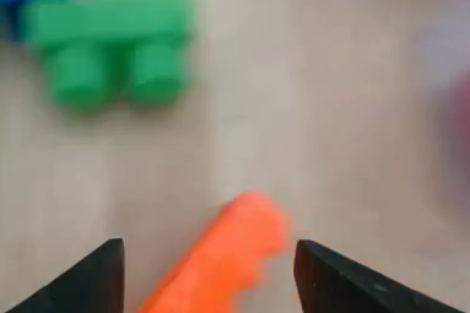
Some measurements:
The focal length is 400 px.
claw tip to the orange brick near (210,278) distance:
16mm
